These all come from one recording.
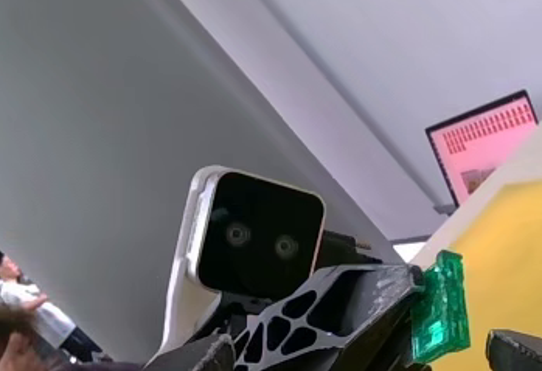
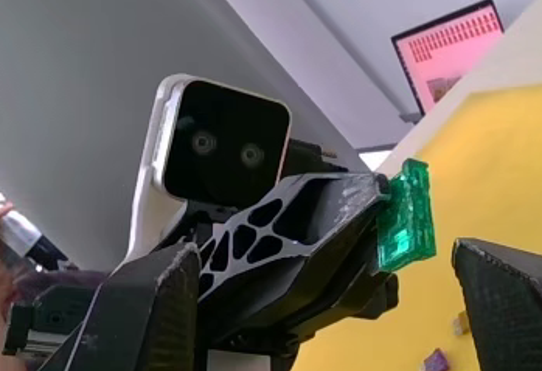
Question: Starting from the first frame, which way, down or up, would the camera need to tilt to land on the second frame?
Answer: down

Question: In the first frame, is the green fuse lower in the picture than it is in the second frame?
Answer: yes

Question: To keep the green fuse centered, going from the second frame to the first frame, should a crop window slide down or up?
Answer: down

